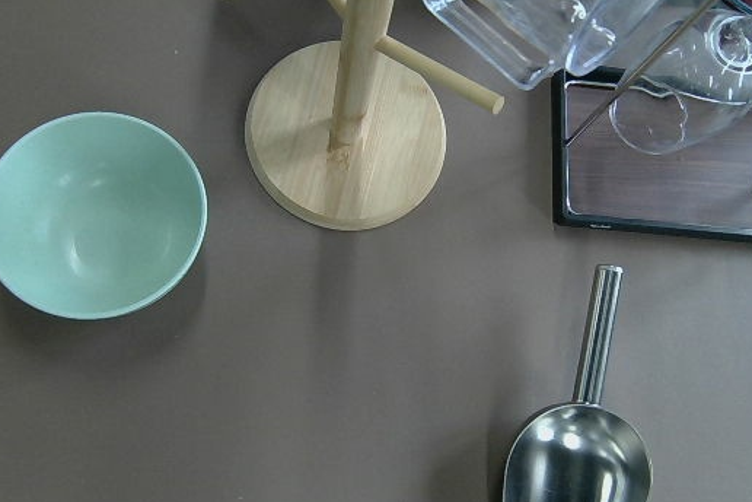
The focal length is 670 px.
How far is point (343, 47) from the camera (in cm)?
38.7
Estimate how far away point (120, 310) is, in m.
0.402
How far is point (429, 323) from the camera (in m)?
0.485
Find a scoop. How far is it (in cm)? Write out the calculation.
Position in the image: (576, 498)
Edges: (512, 444), (646, 449)
Apparent span = √((646 - 512)² + (449 - 444)²) = 134 px
Physical span ≈ 8.5 cm
Distance from the camera = focal length × physical span / apparent span = 670 × 8.5 / 134 = 42.5 cm
